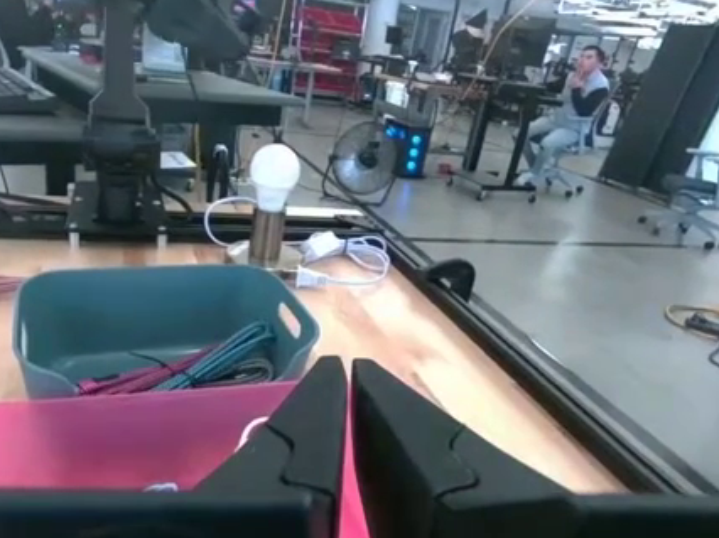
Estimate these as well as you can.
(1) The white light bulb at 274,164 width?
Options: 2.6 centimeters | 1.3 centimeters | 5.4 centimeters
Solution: 5.4 centimeters
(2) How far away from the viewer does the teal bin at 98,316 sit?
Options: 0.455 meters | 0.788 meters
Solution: 0.455 meters
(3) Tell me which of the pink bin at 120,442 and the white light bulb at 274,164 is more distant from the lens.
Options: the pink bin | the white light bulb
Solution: the white light bulb
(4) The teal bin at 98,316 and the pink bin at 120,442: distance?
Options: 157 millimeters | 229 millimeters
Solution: 157 millimeters
